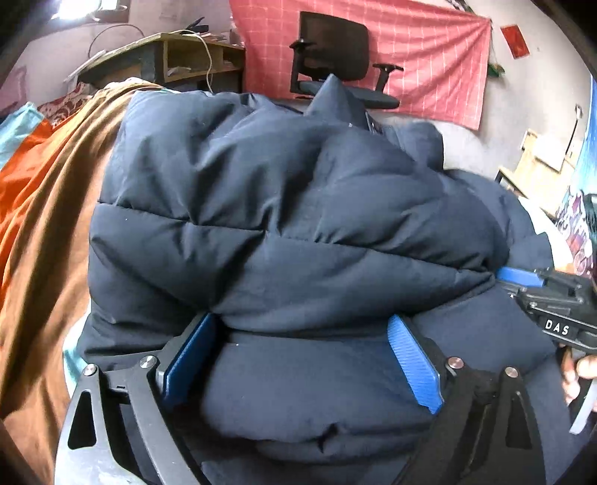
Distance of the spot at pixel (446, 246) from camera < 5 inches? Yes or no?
Yes.
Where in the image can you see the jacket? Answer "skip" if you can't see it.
(283, 208)
